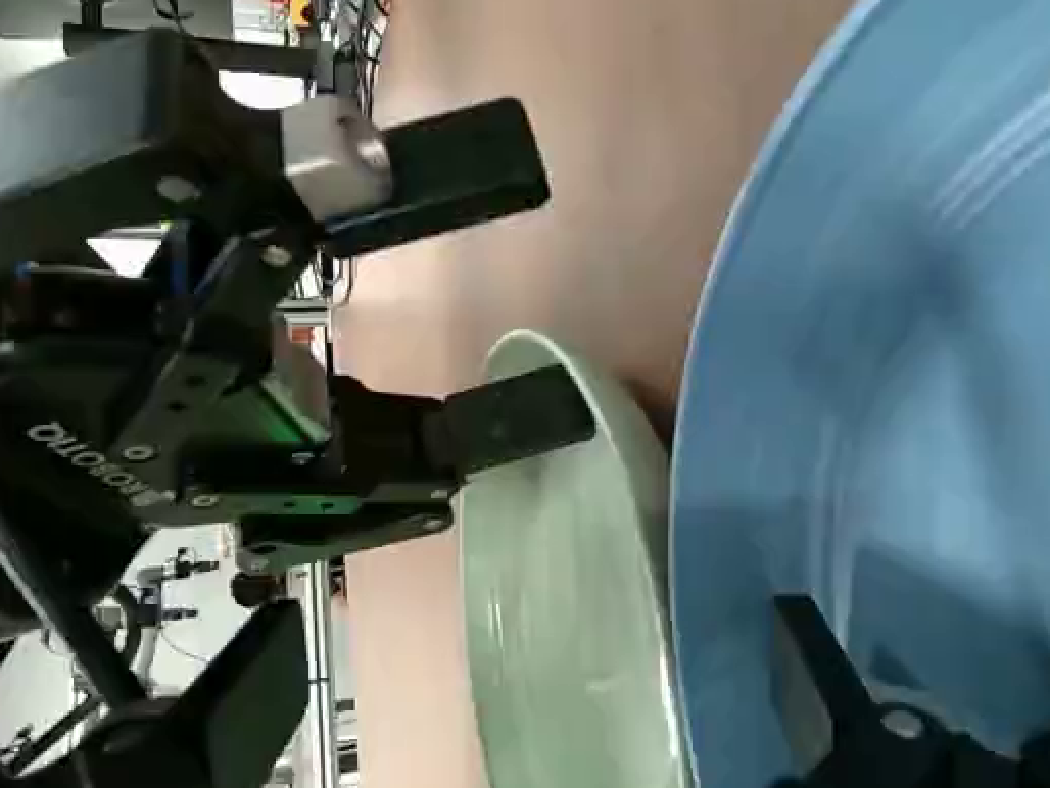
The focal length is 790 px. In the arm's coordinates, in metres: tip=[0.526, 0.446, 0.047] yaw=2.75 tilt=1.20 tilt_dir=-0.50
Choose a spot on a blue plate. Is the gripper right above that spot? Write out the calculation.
Blue plate: pixel (961, 427)
Going straight down, the gripper lands at: (765, 574)
Gap right in the picture: about 0.055 m
Gap up in the picture: about 0.040 m
Picture right, in the arm's axes = (cos(yaw), sin(yaw)) = (cos(2.75), sin(2.75)) = (-0.924, 0.382)
Picture up, in the arm's axes = (-sin(yaw), cos(yaw)) = (-0.382, -0.924)
Move = gap right * picture right + gap up * picture up = 0.055 * (-0.924, 0.382) + 0.040 * (-0.382, -0.924) = (-0.066, -0.016) m
New position = tip + move = (0.526, 0.446) + (-0.066, -0.016) = (0.460, 0.430) m
Distance to move = sqrt((-0.066)^2 + (-0.016)^2) = 0.068 m
Lined up (within 0.02 m)? 0.068 >= 0.02, so no
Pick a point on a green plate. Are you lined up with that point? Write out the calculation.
Green plate: pixel (560, 529)
Going straight down, the gripper lands at: (765, 574)
Gap right in the picture: about -0.125 m
Gap up in the picture: about -0.020 m (measured parallel to the ground, though from here the point appears above the landing spot)
Picture right, in the arm's axes = (cos(yaw), sin(yaw)) = (cos(2.75), sin(2.75)) = (-0.924, 0.382)
Picture up, in the arm's axes = (-sin(yaw), cos(yaw)) = (-0.382, -0.924)
Move = gap right * picture right + gap up * picture up = -0.125 * (-0.924, 0.382) + (-0.020) * (-0.382, -0.924) = (0.123, -0.029) m
New position = tip + move = (0.526, 0.446) + (0.123, -0.029) = (0.649, 0.417) m
Distance to move = sqrt(0.123^2 + (-0.029)^2) = 0.126 m
Lined up (within 0.02 m)? 0.126 >= 0.02, so no
